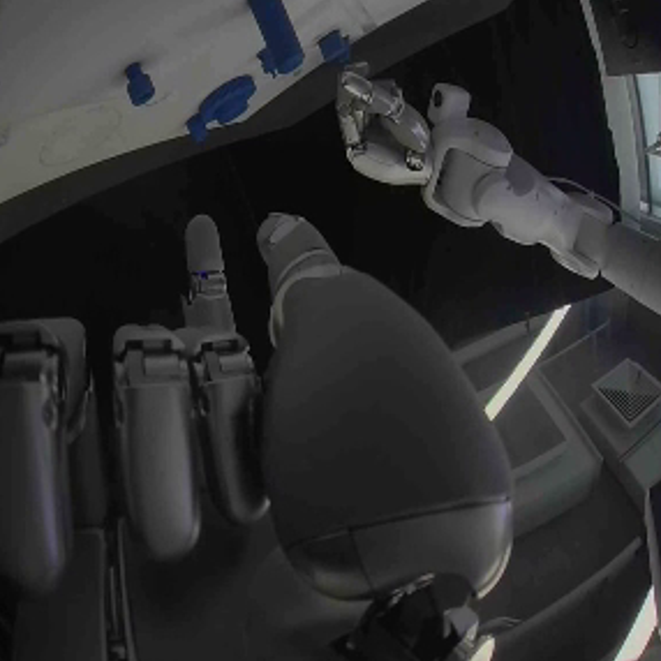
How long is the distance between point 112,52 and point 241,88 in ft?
0.655

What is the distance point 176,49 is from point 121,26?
2.29 inches

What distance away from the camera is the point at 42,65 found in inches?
2.74

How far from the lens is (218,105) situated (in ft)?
0.893

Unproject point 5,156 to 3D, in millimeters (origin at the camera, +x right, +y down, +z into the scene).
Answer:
(-198, -85, 110)

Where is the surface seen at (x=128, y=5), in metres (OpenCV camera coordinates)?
(-0.075, -0.103, 0.078)

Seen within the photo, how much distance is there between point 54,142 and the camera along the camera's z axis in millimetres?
144

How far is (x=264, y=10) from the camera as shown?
131 millimetres

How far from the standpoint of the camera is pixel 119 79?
12.1cm

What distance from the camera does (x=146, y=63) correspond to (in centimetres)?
12.9

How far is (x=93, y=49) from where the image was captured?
0.281ft

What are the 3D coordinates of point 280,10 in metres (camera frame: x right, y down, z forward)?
(-0.021, -0.139, 0.133)

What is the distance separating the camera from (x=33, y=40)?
0.182 feet

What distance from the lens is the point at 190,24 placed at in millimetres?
121
